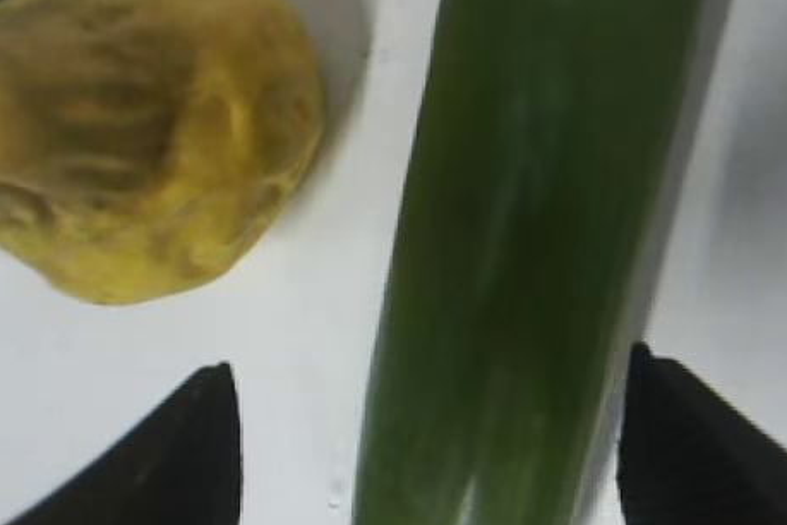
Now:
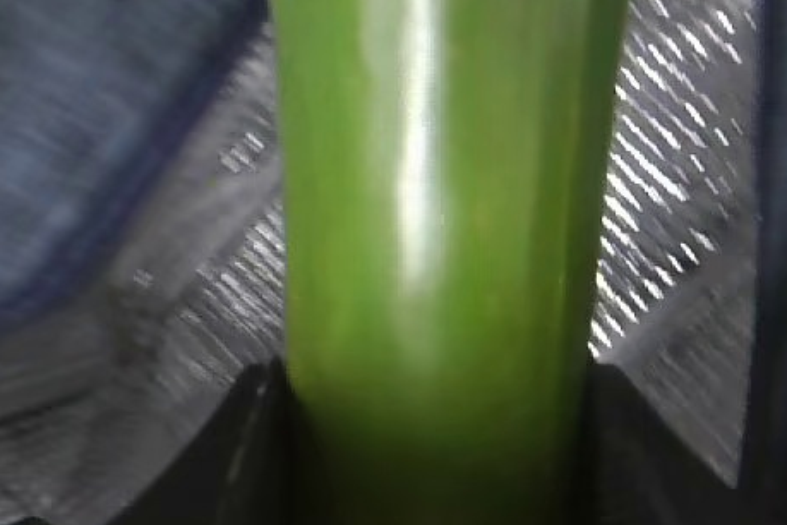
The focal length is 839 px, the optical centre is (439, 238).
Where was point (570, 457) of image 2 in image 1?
on the gripper
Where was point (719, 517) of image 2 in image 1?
on the gripper
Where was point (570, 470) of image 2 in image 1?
on the gripper
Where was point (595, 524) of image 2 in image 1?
on the gripper
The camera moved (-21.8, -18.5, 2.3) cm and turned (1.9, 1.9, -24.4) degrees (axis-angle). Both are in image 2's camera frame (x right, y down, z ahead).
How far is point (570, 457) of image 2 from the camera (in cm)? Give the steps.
In image 1: it moves with the camera, so can't triangulate
Depth: about 10.0 cm
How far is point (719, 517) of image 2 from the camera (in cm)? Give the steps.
In image 1: it moves with the camera, so can't triangulate
Depth: about 7.9 cm
